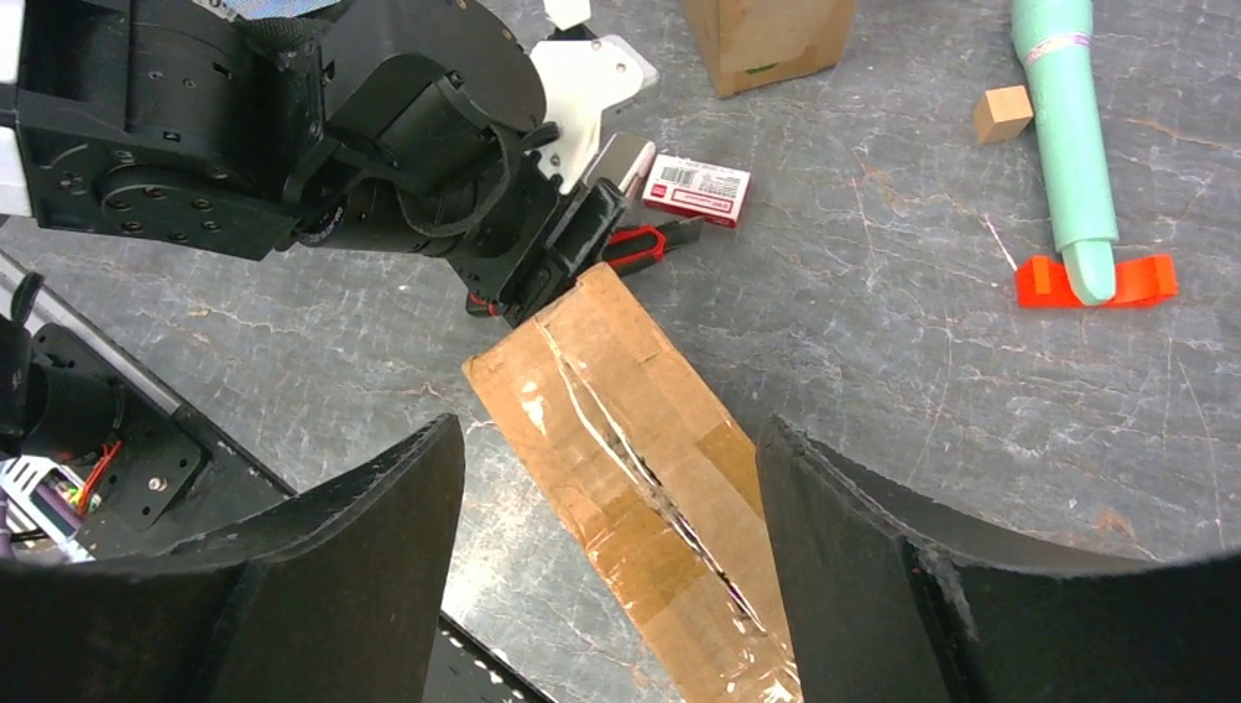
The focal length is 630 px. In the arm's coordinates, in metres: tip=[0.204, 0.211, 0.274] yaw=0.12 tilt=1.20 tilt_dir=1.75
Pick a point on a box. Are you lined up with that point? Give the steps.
Box: pixel (627, 438)
Spot straight below the gripper: (654, 474)
Gap right in the picture ≈ -0.010 m
Gap up in the picture ≈ 0.014 m
Picture right, in the arm's axes = (cos(yaw), sin(yaw)) = (cos(0.12), sin(0.12)) = (0.993, 0.120)
Picture up, in the arm's axes = (-sin(yaw), cos(yaw)) = (-0.120, 0.993)
Move = gap right × picture right + gap up × picture up = -0.010 × (0.993, 0.120) + 0.014 × (-0.120, 0.993) = (-0.012, 0.013) m
Target = tip + move = (0.204, 0.211) + (-0.012, 0.013) = (0.192, 0.224) m
Length of the move = √((-0.012)² + 0.013²) = 0.018 m
Lined up (within 0.02 m)? 0.018 < 0.02, so yes
